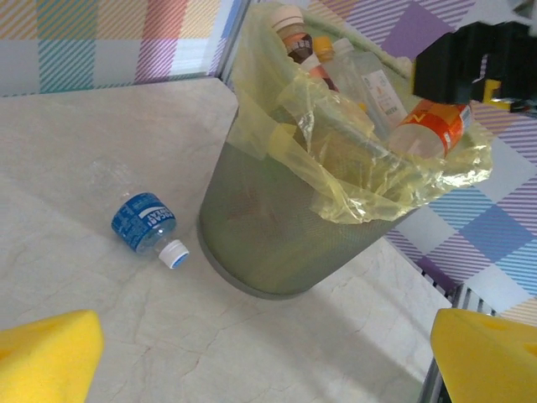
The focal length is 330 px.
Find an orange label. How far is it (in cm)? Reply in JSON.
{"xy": [448, 121], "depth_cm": 32.1}
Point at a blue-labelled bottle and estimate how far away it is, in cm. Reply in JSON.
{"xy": [140, 218], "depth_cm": 37.4}
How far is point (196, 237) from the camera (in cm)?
46.5
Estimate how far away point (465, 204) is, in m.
0.627
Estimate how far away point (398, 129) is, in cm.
33.5
